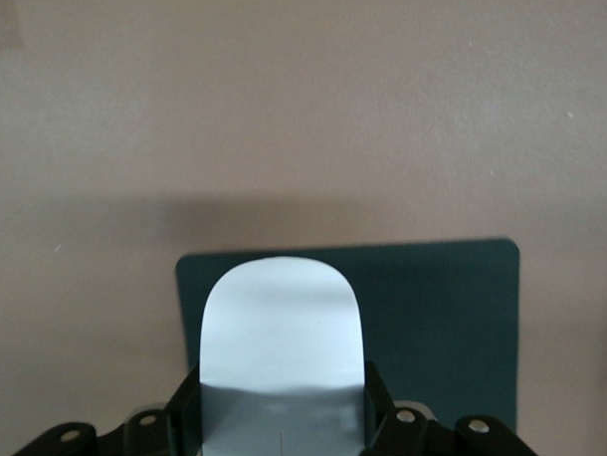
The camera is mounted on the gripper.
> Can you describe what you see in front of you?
I see a plain beige-brown surface with a flat, dark green mat with rounded corners on it. A smooth white object with a rounded end is in front of the mat, between black gripper parts at the bottom of the view. A soft shadow falls across the surface.
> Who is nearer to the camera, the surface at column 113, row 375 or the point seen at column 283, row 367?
point seen at column 283, row 367
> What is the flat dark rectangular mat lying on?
The dark mat is lying on a plain beige-brown surface.
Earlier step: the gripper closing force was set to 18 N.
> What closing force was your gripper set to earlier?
18 N
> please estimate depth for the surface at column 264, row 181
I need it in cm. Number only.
22.8
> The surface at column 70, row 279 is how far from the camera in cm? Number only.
25.3
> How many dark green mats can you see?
One
